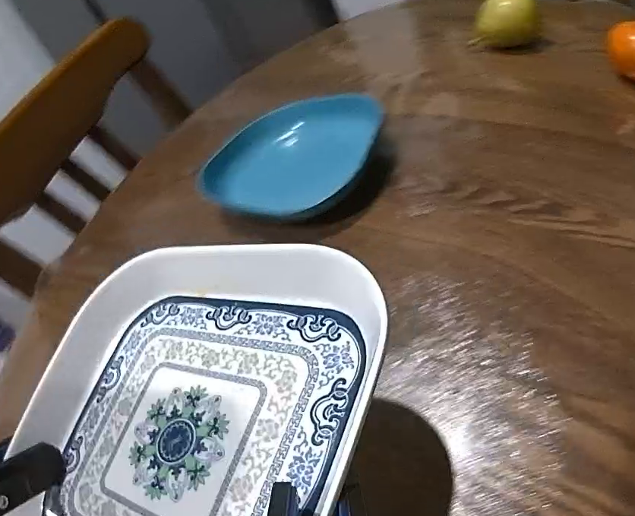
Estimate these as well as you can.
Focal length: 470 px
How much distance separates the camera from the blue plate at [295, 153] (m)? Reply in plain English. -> The range from the camera to the blue plate at [295, 153] is 0.347 metres.
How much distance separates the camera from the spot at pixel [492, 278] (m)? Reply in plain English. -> The range from the camera to the spot at pixel [492, 278] is 0.220 metres.
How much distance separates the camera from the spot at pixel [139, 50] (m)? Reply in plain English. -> The range from the camera to the spot at pixel [139, 50] is 0.574 metres.
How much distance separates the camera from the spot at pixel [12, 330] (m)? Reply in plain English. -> The range from the camera to the spot at pixel [12, 330] is 1.326 metres.
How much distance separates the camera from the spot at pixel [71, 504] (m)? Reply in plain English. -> The range from the camera to the spot at pixel [71, 504] is 0.146 metres.
